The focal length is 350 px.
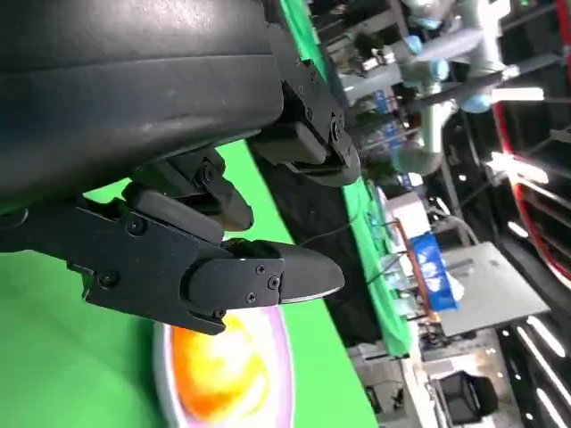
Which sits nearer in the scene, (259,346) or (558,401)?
(259,346)

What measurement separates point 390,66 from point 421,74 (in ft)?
0.46

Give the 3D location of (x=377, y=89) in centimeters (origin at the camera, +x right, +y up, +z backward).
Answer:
(41.3, 59.8, -165.8)

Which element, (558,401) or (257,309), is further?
(558,401)

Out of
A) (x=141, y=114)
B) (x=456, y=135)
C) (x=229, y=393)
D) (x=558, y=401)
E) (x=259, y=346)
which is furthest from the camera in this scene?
(x=456, y=135)

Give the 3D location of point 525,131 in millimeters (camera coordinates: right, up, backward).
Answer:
(3421, 1224, -5050)

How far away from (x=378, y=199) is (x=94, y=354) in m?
1.66

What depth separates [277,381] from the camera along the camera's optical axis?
35.2 cm

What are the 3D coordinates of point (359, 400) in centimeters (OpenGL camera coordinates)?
(12.8, -34.4, -64.3)

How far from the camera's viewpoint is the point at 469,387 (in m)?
3.07

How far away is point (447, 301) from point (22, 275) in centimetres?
106.1

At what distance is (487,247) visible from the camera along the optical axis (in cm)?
161.2

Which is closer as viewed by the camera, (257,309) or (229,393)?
(229,393)

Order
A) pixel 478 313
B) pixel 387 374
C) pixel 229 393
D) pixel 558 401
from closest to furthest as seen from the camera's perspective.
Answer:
pixel 229 393
pixel 478 313
pixel 387 374
pixel 558 401

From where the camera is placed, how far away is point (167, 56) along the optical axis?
0.06 metres

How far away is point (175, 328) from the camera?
228mm

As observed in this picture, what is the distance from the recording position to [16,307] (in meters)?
0.16

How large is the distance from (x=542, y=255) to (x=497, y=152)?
173.6 cm

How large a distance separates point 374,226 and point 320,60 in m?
0.52

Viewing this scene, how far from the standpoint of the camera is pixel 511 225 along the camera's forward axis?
587.3cm

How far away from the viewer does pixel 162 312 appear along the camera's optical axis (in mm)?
90

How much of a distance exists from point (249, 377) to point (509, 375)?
6.07 meters

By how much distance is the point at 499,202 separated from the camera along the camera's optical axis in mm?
5848
